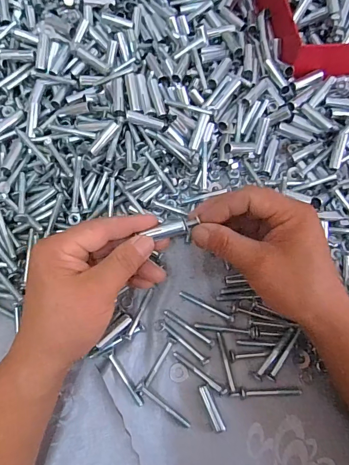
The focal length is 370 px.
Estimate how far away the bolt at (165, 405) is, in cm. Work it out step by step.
Endpoints: (138, 384), (187, 427)
Actual span ≈ 5.7 cm
Span in the image = √((187 - 138)² + (427 - 384)²) = 65 px
Depth = focal length · actual span / span in the image = 370 · 5.7 / 65 = 32.4 cm
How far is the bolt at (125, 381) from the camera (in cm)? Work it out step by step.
Endpoints: (109, 353), (141, 406)
Actual span ≈ 5.5 cm
Span in the image = √((141 - 109)² + (406 - 353)²) = 62 px
Depth = focal length · actual span / span in the image = 370 · 5.5 / 62 = 32.8 cm
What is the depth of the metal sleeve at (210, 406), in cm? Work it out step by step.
Endpoints: (201, 385), (221, 432)
Actual span ≈ 4.4 cm
Span in the image = √((221 - 201)² + (432 - 385)²) = 51 px
Depth = focal length · actual span / span in the image = 370 · 4.4 / 51 = 31.9 cm
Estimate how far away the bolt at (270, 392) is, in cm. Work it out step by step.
Endpoints: (239, 393), (301, 392)
Actual span ≈ 5.5 cm
Span in the image = √((301 - 239)² + (393 - 392)²) = 62 px
Depth = focal length · actual span / span in the image = 370 · 5.5 / 62 = 32.8 cm
